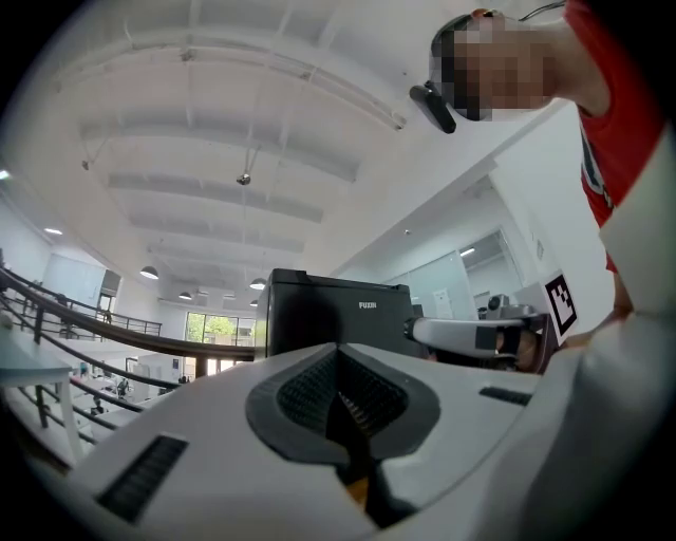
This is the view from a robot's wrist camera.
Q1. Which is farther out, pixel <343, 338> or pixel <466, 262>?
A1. pixel <466, 262>

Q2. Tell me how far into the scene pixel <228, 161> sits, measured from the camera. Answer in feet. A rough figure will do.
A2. 7

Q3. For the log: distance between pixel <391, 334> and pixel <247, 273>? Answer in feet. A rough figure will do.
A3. 21

